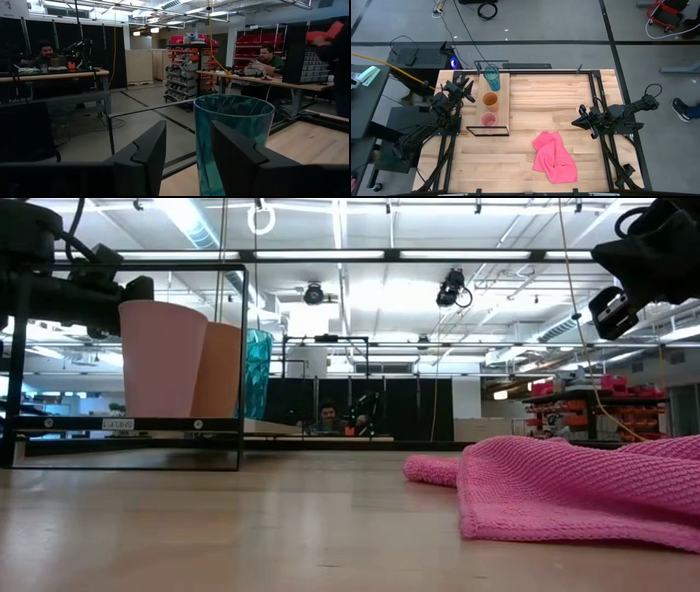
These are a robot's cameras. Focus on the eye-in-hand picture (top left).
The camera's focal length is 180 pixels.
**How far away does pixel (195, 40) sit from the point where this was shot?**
280.9 cm

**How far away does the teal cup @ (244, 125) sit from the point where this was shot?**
16.9 cm

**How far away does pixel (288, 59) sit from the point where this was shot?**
170.0 cm

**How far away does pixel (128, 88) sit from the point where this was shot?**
441.9 cm

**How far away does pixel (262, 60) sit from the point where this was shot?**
252.8 cm

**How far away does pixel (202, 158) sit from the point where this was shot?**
21.0 cm

